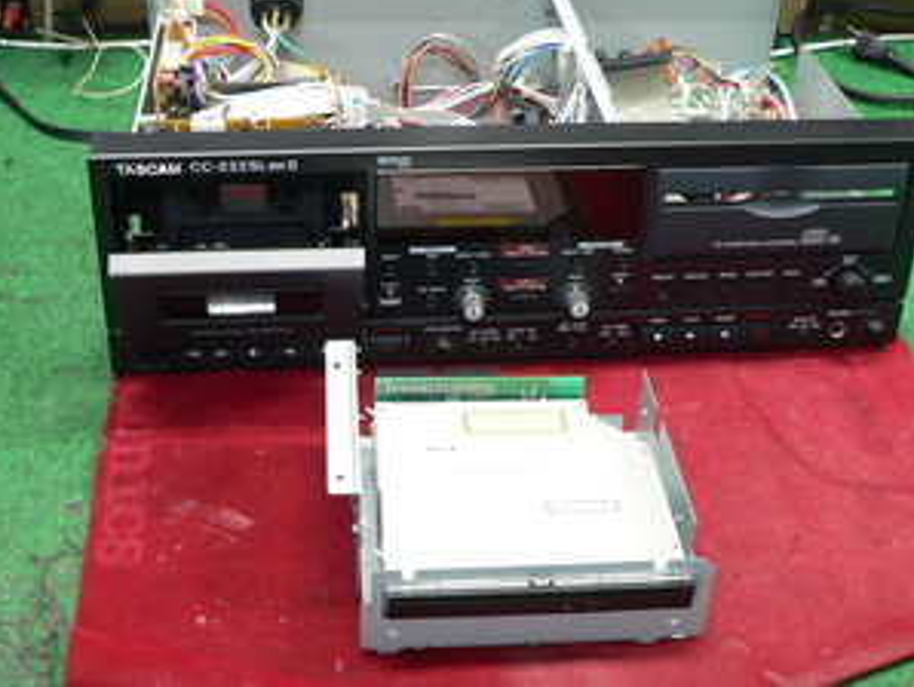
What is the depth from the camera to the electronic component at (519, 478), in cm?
64.2
